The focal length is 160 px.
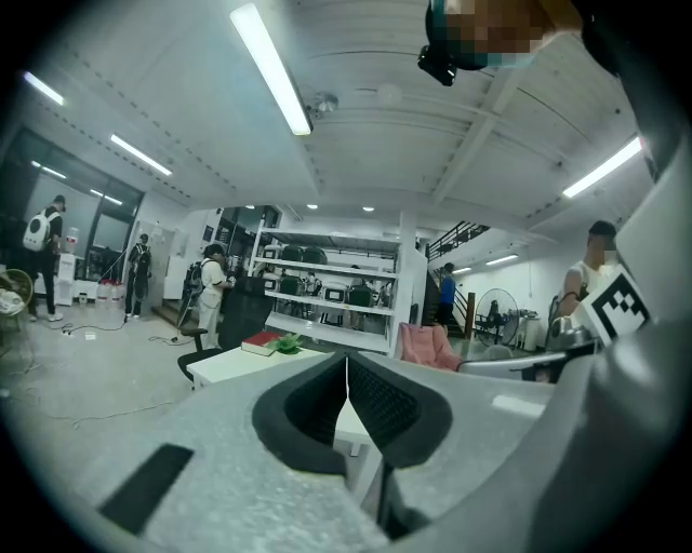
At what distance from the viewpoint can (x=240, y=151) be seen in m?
1.80

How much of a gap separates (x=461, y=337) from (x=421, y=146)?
4.83 m

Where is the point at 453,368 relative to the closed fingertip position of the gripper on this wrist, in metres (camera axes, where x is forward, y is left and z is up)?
(1.337, -1.163, -1.008)

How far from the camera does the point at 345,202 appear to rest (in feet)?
8.77

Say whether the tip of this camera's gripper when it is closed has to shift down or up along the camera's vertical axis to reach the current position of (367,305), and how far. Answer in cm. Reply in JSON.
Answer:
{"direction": "down", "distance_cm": 34.0}

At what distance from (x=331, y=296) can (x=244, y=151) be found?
7.980ft

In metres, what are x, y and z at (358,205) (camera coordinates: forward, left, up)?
(2.710, -0.199, 1.169)

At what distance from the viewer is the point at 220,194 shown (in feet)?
9.49

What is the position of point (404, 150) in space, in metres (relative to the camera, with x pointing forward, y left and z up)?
(1.672, -0.716, 1.513)

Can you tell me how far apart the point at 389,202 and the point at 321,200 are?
1.18 m

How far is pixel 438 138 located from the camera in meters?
1.36

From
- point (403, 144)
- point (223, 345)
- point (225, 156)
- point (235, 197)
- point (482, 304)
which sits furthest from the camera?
point (482, 304)

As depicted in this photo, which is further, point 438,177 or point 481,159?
point 438,177

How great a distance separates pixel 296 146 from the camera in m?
1.60

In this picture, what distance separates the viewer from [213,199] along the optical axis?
120.15 inches

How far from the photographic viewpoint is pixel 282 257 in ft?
7.04

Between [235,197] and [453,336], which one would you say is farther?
[453,336]

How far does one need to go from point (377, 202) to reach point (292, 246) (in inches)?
61.80

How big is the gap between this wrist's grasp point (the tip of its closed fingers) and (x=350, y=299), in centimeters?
188.0

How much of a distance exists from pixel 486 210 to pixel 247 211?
24.825 ft

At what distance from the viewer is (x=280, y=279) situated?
7.116ft

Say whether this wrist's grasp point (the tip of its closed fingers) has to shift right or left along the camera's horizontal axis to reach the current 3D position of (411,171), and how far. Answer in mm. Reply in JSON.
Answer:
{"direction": "right", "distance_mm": 908}

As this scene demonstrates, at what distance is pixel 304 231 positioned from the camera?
2.06m

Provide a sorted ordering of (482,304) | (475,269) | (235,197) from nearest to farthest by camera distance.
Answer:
1. (235,197)
2. (482,304)
3. (475,269)

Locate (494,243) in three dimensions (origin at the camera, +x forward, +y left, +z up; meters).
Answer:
(3.370, -3.872, 0.765)

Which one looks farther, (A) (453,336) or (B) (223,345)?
(A) (453,336)

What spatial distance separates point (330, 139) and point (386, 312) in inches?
86.19
